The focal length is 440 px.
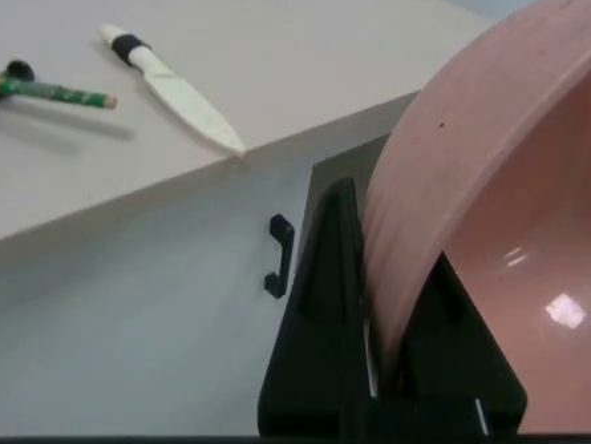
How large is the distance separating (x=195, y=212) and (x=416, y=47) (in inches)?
14.40

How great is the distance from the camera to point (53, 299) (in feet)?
0.898

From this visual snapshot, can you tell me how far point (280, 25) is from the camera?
0.512m

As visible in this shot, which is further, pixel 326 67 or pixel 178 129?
pixel 326 67

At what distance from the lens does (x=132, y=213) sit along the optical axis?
25.4 cm

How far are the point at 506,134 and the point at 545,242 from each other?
0.348 feet

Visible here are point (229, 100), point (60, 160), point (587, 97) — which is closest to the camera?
point (587, 97)

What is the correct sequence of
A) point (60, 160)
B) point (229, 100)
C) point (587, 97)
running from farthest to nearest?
point (229, 100) > point (60, 160) > point (587, 97)

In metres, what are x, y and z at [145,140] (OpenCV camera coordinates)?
(-0.096, -0.053, 0.287)

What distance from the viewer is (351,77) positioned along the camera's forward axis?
0.413 meters

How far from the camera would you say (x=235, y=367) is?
529 millimetres

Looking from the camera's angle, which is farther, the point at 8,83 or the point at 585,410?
the point at 8,83

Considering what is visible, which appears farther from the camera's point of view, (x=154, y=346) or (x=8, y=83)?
(x=154, y=346)

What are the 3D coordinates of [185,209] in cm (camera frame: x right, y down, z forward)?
(-7.5, -0.9, 30.2)

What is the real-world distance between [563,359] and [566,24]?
124 mm

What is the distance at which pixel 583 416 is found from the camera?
5.47 inches

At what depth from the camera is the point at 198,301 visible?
0.389 meters

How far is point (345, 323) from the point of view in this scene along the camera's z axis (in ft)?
0.246

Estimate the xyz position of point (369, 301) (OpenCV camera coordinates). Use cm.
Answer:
(1.4, 1.5, 8.3)

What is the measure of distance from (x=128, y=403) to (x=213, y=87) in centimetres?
29.2

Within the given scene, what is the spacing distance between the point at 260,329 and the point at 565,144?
43.5 centimetres

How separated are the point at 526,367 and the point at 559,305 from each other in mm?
26

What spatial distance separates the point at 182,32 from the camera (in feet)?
1.481
